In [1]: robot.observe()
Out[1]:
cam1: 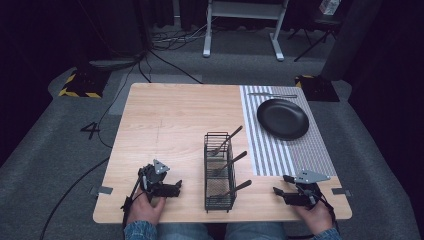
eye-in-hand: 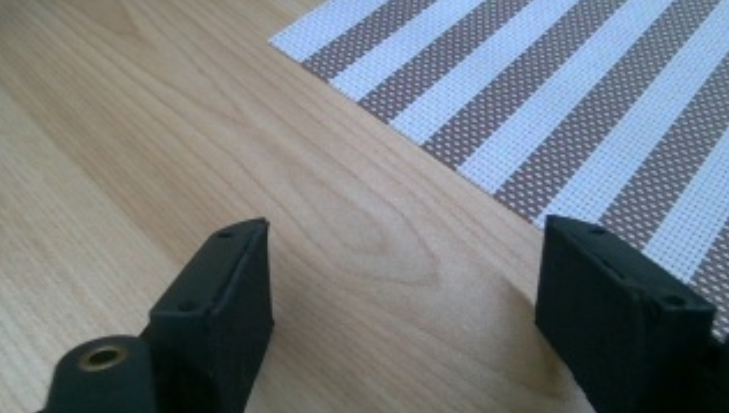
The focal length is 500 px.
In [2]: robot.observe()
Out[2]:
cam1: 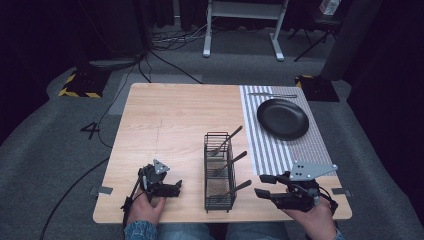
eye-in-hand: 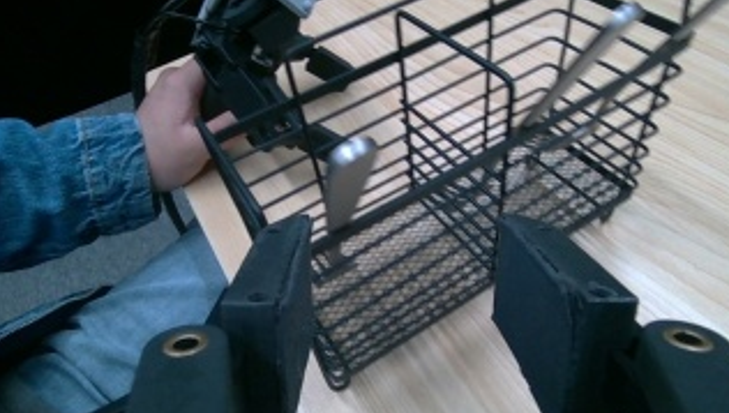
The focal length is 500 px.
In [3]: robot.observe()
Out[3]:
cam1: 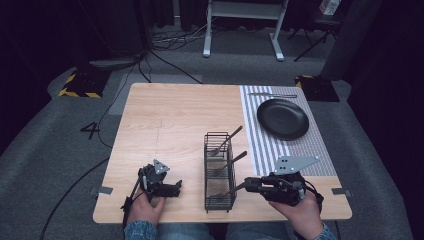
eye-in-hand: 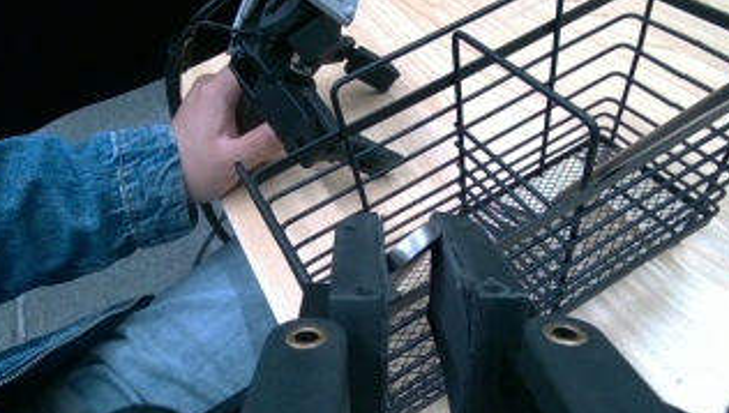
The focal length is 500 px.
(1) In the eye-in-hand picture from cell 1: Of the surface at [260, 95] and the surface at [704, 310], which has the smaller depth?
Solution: surface at [704, 310]
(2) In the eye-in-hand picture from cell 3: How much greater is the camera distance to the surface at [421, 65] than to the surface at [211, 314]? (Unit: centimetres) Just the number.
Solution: 5.6
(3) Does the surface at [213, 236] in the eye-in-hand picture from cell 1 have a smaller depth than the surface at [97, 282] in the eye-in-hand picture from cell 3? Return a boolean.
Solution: True
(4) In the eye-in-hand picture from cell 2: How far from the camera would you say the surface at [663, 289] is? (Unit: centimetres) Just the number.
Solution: 27.6
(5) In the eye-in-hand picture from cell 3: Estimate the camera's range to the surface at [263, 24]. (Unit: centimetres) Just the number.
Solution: 30.1
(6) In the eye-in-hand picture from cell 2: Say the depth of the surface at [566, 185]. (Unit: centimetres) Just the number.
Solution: 32.8
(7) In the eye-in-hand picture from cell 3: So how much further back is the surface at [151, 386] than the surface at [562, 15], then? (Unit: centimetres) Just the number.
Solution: 13.8
